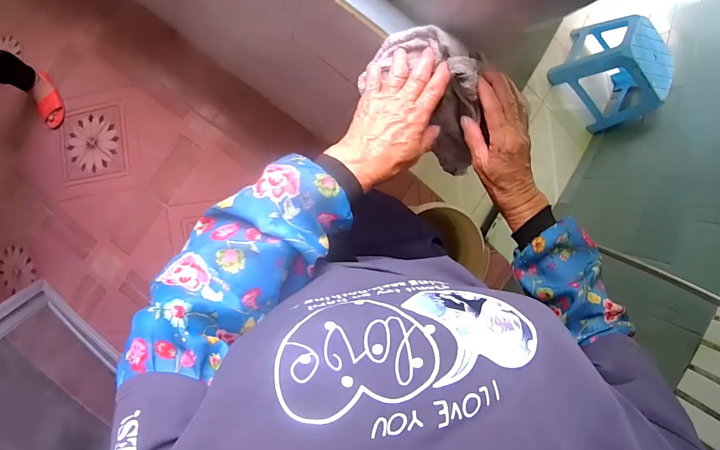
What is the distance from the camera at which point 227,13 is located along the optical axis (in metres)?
0.997

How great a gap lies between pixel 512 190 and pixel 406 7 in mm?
238

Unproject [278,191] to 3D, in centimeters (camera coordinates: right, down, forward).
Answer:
(-6.7, -2.8, 32.2)

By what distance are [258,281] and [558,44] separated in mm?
1527

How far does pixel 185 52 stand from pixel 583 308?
1182 millimetres

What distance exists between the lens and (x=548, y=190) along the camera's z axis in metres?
1.355

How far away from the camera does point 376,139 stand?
14.87 inches

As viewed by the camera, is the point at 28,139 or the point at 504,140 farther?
the point at 28,139

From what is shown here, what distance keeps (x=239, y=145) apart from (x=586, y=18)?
1.496 m

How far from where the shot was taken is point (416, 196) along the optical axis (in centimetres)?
128.2

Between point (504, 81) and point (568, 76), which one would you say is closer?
point (504, 81)

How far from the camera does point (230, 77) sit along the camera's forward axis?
1102 mm

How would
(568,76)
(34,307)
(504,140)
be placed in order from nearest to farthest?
(504,140)
(34,307)
(568,76)

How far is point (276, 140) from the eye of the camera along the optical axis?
1195 millimetres

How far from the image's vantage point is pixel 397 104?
39.0 centimetres

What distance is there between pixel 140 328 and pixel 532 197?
1.313ft

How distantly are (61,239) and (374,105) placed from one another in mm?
1235

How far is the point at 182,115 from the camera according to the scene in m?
1.114

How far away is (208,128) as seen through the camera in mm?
1140

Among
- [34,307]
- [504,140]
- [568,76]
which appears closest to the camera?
[504,140]

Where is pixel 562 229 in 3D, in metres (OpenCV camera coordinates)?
(0.220, 0.007, 0.385)

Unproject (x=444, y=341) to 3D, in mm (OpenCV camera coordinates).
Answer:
(48, 64, 209)
